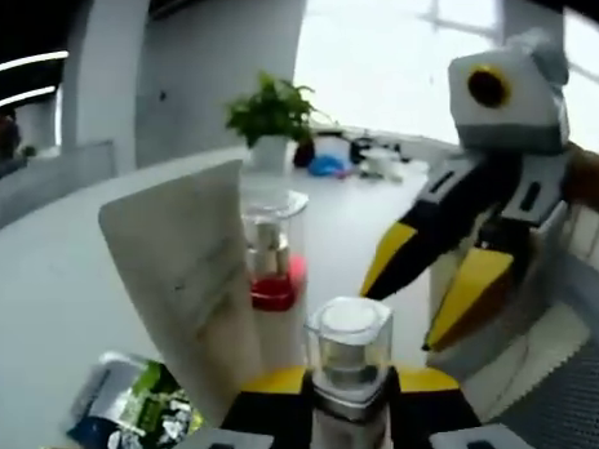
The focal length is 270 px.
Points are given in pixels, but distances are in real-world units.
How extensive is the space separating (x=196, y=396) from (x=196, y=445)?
0.035m

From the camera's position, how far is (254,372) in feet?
0.358

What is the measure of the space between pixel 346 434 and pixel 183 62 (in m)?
3.268

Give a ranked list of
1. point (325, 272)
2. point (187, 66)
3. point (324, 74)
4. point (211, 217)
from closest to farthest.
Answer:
1. point (211, 217)
2. point (325, 272)
3. point (324, 74)
4. point (187, 66)

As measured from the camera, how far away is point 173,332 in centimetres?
6.9

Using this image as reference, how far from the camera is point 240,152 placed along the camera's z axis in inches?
54.71

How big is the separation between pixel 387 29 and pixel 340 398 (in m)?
2.483

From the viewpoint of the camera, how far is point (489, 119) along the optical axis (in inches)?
4.88

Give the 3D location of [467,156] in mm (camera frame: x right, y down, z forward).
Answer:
(108, -47, 151)

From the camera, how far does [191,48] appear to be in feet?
7.716

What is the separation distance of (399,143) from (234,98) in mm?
1717

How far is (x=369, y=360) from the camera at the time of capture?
0.085 metres

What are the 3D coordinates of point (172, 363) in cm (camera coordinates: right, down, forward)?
(-4.3, 4.3, 7.3)

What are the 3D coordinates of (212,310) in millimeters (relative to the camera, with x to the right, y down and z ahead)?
(-29, 27, 84)

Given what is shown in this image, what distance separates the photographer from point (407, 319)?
0.282 meters

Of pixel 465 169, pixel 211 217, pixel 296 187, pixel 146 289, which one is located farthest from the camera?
pixel 296 187

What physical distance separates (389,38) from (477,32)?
756 millimetres

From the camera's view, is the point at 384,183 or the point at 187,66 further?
the point at 187,66

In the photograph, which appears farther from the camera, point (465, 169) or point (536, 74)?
point (465, 169)

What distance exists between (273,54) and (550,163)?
259.2cm

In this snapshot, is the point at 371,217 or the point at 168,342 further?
the point at 371,217

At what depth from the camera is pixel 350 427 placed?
87mm

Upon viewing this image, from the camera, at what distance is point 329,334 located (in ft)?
0.286
